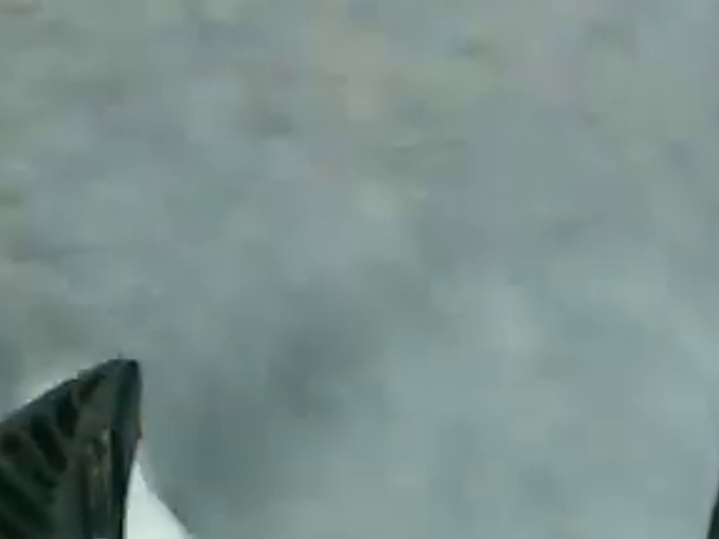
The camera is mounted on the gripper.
Operator: What's the camera depth reading for the spot at pixel (562, 235)?
Robot: Roughly 0.198 m.
Operator: Estimate depth: the spot at pixel (555, 407).
Robot: Roughly 0.186 m.
Operator: Tell me how far into the scene the spot at pixel (597, 343) sits, measured from the camera.
Robot: Roughly 0.191 m.
Operator: What distance is the spot at pixel (213, 273) from the camera at?
Robot: Roughly 0.190 m.
Operator: Range to the spot at pixel (233, 370)?
Robot: Roughly 0.183 m.
Operator: What's the camera depth reading for the spot at pixel (33, 18)?
Robot: Roughly 0.207 m.
Operator: Depth estimate for the spot at pixel (343, 303), please.
Robot: Roughly 0.190 m.
